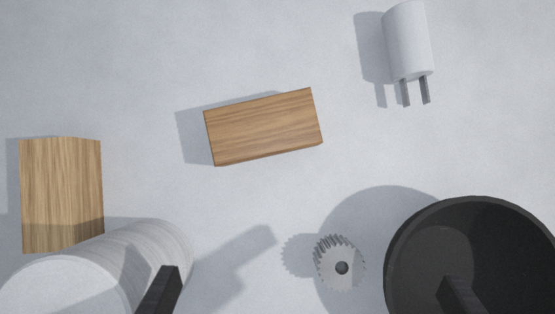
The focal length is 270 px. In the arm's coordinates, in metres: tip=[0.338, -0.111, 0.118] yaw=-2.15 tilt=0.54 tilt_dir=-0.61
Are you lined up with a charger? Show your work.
Charger: at (408, 48)
Where the gripper would land: (296, 233)
Error right in the picture: about 0.063 m
Error up in the picture: about 0.116 m
Picture right, in the arm's axes = (cos(yaw), sin(yaw)) = (cos(-2.15), sin(-2.15)) = (-0.547, -0.837)
Picture up, in the arm's axes = (-sin(yaw), cos(yaw)) = (0.837, -0.547)
Move = error right * picture right + error up * picture up = 0.063 * (-0.547, -0.837) + 0.116 * (0.837, -0.547) = (0.063, -0.116) m
Target = tip + move = (0.338, -0.111) + (0.063, -0.116) = (0.401, -0.227) m
Length of the move = sqrt(0.063^2 + (-0.116)^2) = 0.132 m
Lined up (within 0.02 m)? 0.132 >= 0.02, so no
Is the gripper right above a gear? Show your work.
Gear: at (343, 269)
Where the gripper would land: (296, 233)
Error right in the picture: about 0.028 m
Error up in the picture: about -0.017 m
Picture right, in the arm's axes = (cos(yaw), sin(yaw)) = (cos(-2.15), sin(-2.15)) = (-0.547, -0.837)
Picture up, in the arm's axes = (-sin(yaw), cos(yaw)) = (0.837, -0.547)
Move = error right * picture right + error up * picture up = 0.028 * (-0.547, -0.837) + (-0.017) * (0.837, -0.547) = (-0.030, -0.014) m
Target = tip + move = (0.338, -0.111) + (-0.030, -0.014) = (0.308, -0.125) m
Length of the move = sqrt((-0.030)^2 + (-0.014)^2) = 0.033 m
Lined up (within 0.02 m)? 0.033 >= 0.02, so no
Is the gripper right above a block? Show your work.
Block: at (262, 127)
Where the gripper would land: (296, 233)
Error right in the picture: about -0.022 m
Error up in the picture: about 0.067 m
Picture right, in the arm's axes = (cos(yaw), sin(yaw)) = (cos(-2.15), sin(-2.15)) = (-0.547, -0.837)
Picture up, in the arm's axes = (-sin(yaw), cos(yaw)) = (0.837, -0.547)
Move = error right * picture right + error up * picture up = -0.022 * (-0.547, -0.837) + 0.067 * (0.837, -0.547) = (0.068, -0.018) m
Target = tip + move = (0.338, -0.111) + (0.068, -0.018) = (0.406, -0.129) m
Length of the move = sqrt(0.068^2 + (-0.018)^2) = 0.070 m
Lined up (within 0.02 m)? 0.070 >= 0.02, so no
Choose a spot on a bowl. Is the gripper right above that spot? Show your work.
Bowl: at (474, 251)
Where the gripper would land: (296, 233)
Error right in the picture: about 0.116 m
Error up in the picture: about -0.008 m
Picture right, in the arm's axes = (cos(yaw), sin(yaw)) = (cos(-2.15), sin(-2.15)) = (-0.547, -0.837)
Picture up, in the arm's axes = (-sin(yaw), cos(yaw)) = (0.837, -0.547)
Move = error right * picture right + error up * picture up = 0.116 * (-0.547, -0.837) + (-0.008) * (0.837, -0.547) = (-0.070, -0.093) m
Target = tip + move = (0.338, -0.111) + (-0.070, -0.093) = (0.268, -0.204) m
Length of the move = sqrt((-0.070)^2 + (-0.093)^2) = 0.116 m
Lined up (within 0.02 m)? 0.116 >= 0.02, so no
